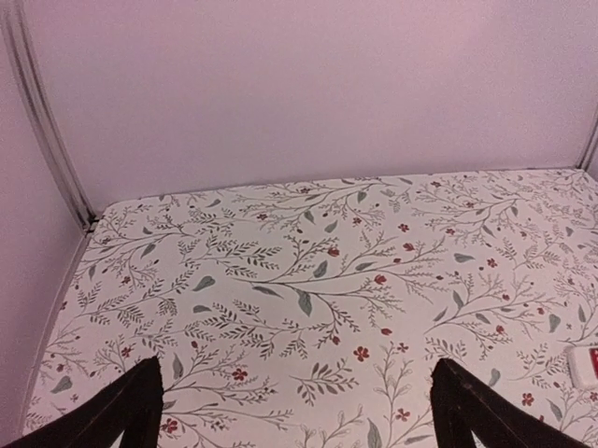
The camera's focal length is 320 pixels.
- Who's farther from the camera here, the spot at (55, 24) or the spot at (544, 390)?
= spot at (55, 24)
- how far the spot at (544, 390) from the spot at (97, 224)
I need it in centimeters. Leave out the unit.
= 69.4
- Range to the spot at (544, 40) in centimeters? Leave out the unit.
= 41.3
- Check whether the distance from the camera to the spot at (97, 224) exceeds 100 centimeters.
= nope
